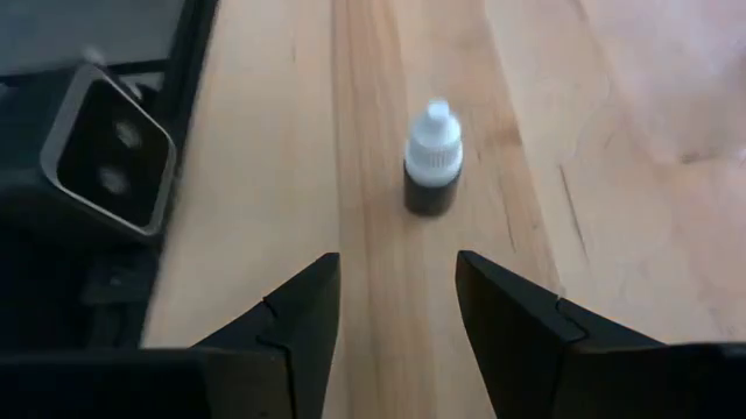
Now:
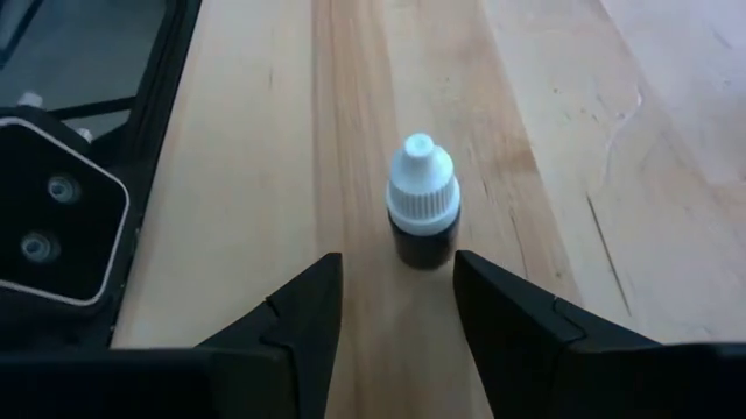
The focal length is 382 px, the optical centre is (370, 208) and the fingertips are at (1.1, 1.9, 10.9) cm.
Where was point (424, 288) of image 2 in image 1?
[428, 235]
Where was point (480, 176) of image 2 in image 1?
[475, 146]
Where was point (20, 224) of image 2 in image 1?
[97, 156]
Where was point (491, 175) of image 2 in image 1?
[484, 145]
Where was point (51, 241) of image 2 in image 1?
[121, 176]
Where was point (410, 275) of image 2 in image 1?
[417, 223]
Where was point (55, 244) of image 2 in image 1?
[123, 179]
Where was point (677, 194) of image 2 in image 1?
[631, 169]
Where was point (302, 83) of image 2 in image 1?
[322, 61]
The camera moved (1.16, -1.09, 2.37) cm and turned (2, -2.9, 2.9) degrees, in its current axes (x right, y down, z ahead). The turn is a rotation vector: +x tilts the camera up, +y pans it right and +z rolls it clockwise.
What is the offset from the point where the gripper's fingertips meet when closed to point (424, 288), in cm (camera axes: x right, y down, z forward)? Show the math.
In image 1: (428, 235)
Lens distortion: small
With the camera's turn undone = (428, 235) rotated by (-2, 2.9, -2.9) degrees = (450, 245)
Parallax in y = 245 - 288 = -43 px
Pixels from centre = 245 - 208 = 37 px
Depth = (focal length * move down - pixels from centre * move ahead) / parallax = (382 * (-1.09) - 37 * 2.37) / (-43) = (-416.38 - 87.69) / (-43) = -504.07 / (-43) = 11.7 cm
Right of the camera = (x - centre x) * depth / focal length = (424 - 370) * 11.7 / 382 = 1.7 cm
Down from the camera = (y - centre y) * depth / focal length = (288 - 208) * 11.7 / 382 = 2.5 cm
Offset = (right, down, depth) - fingertips = (1.7, 2.5, 11.7) - (1.1, 1.9, 10.9) = (0.6, 0.6, 0.8) cm
If I closed now, would that point be between the fingertips? maybe
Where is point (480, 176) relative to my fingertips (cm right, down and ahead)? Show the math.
In image 1: (475, 146)
Lens distortion: small
With the camera's turn undone = (475, 146) rotated by (-2, 2.9, -2.9) degrees = (492, 153)
Parallax in y = 153 - 176 = -23 px
Pixels from centre = 153 - 208 = -55 px
Depth = (focal length * move down - pixels from centre * move ahead) / parallax = (382 * (-1.09) - (-55) * 2.37) / (-23) = (-416.38 - (-130.35)) / (-23) = -286.03 / (-23) = 12.4 cm
Right of the camera = (x - centre x) * depth / focal length = (480 - 370) * 12.4 / 382 = 3.6 cm
Down from the camera = (y - centre y) * depth / focal length = (176 - 208) * 12.4 / 382 = -1.0 cm
Offset = (right, down, depth) - fingertips = (3.6, -1.0, 12.4) - (1.1, 1.9, 10.9) = (2.5, -2.9, 1.5) cm
If I closed now, would that point be between the fingertips? no
